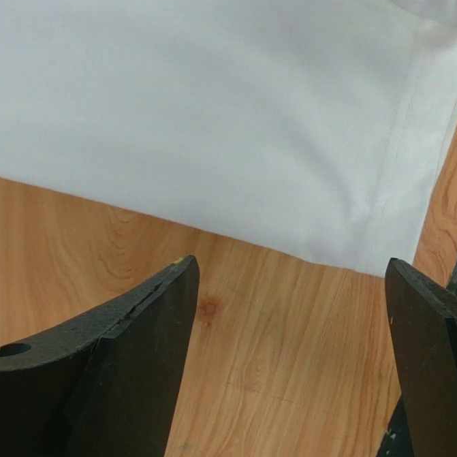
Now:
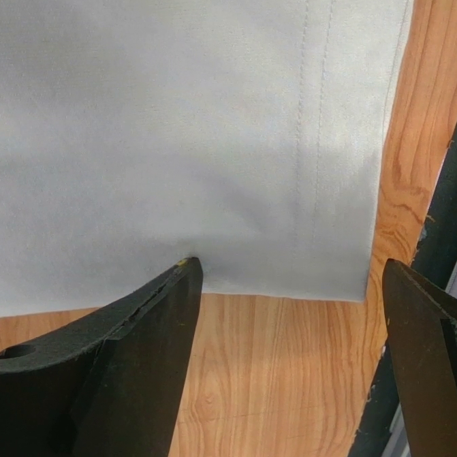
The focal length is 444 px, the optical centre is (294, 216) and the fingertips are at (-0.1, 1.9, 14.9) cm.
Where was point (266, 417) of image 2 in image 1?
[296, 410]
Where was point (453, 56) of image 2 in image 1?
out of view
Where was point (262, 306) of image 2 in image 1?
[326, 284]
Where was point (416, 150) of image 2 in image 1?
out of view
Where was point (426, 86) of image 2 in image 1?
out of view
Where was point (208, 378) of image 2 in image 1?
[265, 343]
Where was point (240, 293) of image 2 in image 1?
[314, 263]
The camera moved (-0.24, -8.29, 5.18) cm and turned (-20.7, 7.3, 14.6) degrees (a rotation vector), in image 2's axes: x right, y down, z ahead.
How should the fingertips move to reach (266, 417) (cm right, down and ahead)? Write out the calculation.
In image 1: (296, 410)
Lens distortion: small
Without the rotation = (296, 410) rotated by (20.7, -7.3, -14.6) degrees = (267, 241)
Parallax in y = 241 − 417 = -176 px
Pixels from centre = 241 − 216 = 25 px
Depth = (focal length × move down − pixels from centre × move ahead) ÷ parallax = (444 × (-8.29) − 25 × 5.18) ÷ (-176) = (-3680.76 − 129.5) ÷ (-176) = -3810.26 ÷ (-176) = 21.6 cm
Right of the camera = (x − centre x) × depth ÷ focal length = (266 − 294) × 21.6 ÷ 444 = -1.4 cm
Down from the camera = (y − centre y) × depth ÷ focal length = (417 − 216) × 21.6 ÷ 444 = 9.8 cm
From the fingertips = (right, down, depth) − fingertips = (-1.4, 9.8, 21.6) − (-0.1, 1.9, 14.9) = (-1.3, 7.9, 6.7) cm
Would closing now pinch that exact spot? no
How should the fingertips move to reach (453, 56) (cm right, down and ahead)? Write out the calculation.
In image 1: out of view, so can't triangulate
Estimated depth ≈ 13.2 cm
Right of the camera = (x − centre x) × depth ÷ focal length = (453 − 294) × 13.2 ÷ 444 = 4.7 cm
Down from the camera = (y − centre y) × depth ÷ focal length = (56 − 216) × 13.2 ÷ 444 = -4.8 cm
From the fingertips = (right, down, depth) − fingertips = (4.7, -4.8, 13.2) − (-0.1, 1.9, 14.9) = (4.8, -6.7, -1.7) cm
Would closing now pinch that exact spot? no
